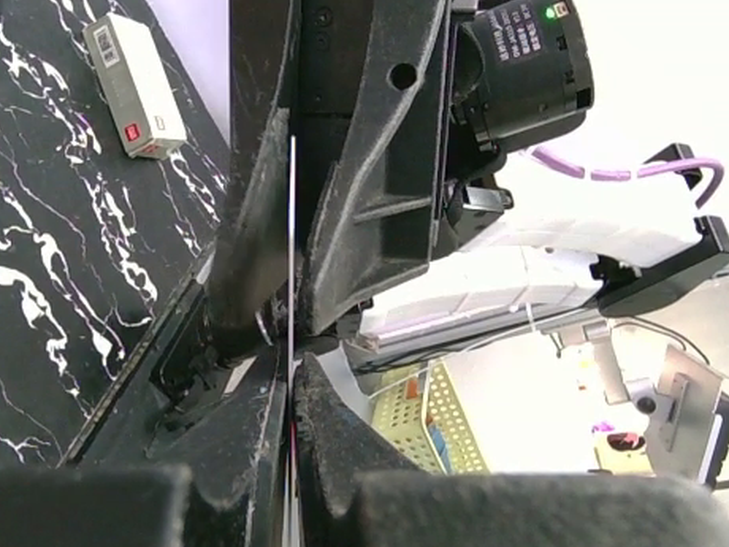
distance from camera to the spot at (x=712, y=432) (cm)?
72.0 cm
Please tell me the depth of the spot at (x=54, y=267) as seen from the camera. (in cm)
39.8 cm
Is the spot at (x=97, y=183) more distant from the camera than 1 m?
nope
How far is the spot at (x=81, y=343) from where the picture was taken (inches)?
15.8 in
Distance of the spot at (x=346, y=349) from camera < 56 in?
yep
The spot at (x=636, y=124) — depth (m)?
0.712 m
